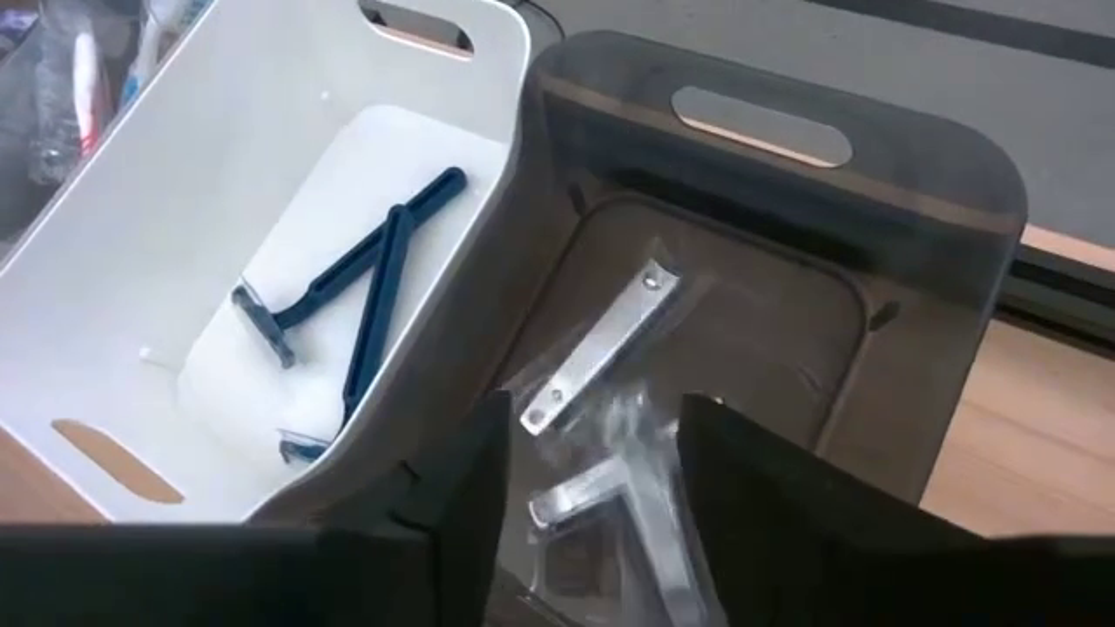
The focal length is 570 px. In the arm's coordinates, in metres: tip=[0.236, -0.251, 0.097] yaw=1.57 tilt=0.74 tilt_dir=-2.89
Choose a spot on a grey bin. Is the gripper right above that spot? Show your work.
Grey bin: pixel (765, 331)
Going straight down, the gripper lands at: (646, 466)
Offset right in the image ≈ 0.047 m
Offset up in the image ≈ 0.048 m
Image right, in the arm's axes = (cos(yaw), sin(yaw)) = (cos(1.57), sin(1.57)) = (0.001, 1.000)
Image up, in the arm's axes = (-sin(yaw), cos(yaw)) = (-1.000, 0.001)
Move = offset right × image right + offset up × image up = 0.047 × (0.001, 1.000) + 0.048 × (-1.000, 0.001) = (-0.048, 0.047) m
New position = tip + move = (0.236, -0.251) + (-0.048, 0.047) = (0.188, -0.204) m
Distance to move = √((-0.048)² + 0.047²) = 0.067 m
Lined up (within 0.02 m)? 0.067 ≥ 0.02, so no
